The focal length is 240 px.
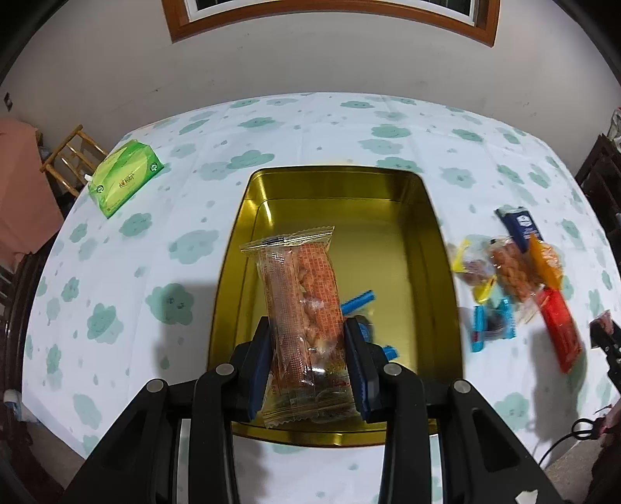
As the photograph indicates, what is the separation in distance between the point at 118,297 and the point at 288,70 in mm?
1115

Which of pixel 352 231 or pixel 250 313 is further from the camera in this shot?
pixel 352 231

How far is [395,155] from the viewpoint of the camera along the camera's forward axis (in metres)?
0.30

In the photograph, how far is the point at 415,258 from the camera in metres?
0.22

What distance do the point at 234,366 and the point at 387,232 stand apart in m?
0.21

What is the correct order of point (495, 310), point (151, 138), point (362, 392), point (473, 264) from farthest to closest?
1. point (151, 138)
2. point (473, 264)
3. point (495, 310)
4. point (362, 392)

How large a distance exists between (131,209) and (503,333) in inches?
19.65

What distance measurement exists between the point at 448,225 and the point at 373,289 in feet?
0.42

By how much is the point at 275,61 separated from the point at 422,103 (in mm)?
778

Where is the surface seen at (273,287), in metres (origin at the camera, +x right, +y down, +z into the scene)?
(-0.018, 0.012, 0.116)

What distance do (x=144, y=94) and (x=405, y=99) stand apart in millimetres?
1292

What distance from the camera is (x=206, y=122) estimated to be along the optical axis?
0.40m

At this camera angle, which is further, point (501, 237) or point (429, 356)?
point (501, 237)

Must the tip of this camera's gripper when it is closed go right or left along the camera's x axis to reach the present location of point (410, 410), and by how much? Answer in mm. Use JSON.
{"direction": "right", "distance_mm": 30}

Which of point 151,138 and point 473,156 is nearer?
point 473,156

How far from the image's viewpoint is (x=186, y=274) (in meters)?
0.23

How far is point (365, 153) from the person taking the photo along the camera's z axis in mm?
309

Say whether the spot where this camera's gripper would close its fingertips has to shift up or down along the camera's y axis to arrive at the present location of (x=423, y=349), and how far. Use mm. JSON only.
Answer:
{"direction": "down", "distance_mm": 39}

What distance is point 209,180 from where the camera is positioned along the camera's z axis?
11.84 inches

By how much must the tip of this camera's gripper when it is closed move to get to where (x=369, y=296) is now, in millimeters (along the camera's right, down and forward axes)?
(48, -9, 57)

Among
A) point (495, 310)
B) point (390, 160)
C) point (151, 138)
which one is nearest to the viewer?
point (495, 310)

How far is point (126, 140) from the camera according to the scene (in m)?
0.44

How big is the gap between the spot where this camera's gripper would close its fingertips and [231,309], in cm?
8.5

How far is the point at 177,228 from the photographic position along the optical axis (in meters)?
0.26

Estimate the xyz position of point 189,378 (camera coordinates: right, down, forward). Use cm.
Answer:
(-10.9, 10.4, 17.9)

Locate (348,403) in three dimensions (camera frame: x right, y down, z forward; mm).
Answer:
(18, 67, 100)

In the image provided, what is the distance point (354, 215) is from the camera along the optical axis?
0.822 ft
